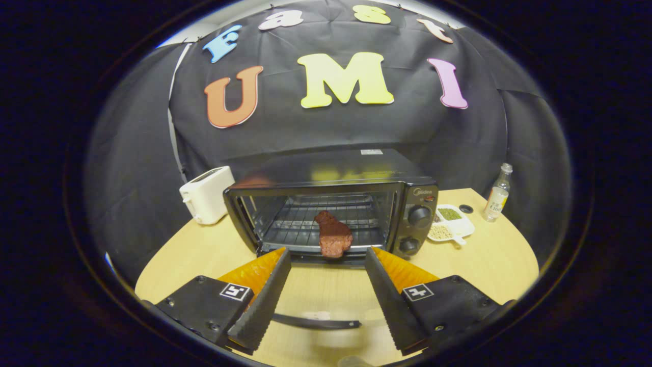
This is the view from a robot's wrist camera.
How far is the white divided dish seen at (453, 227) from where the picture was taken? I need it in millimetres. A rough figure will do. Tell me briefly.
Depth: 312 mm.
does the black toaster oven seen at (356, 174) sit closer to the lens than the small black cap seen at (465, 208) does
Yes.
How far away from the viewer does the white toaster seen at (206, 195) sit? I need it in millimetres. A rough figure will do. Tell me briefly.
About 406 mm.
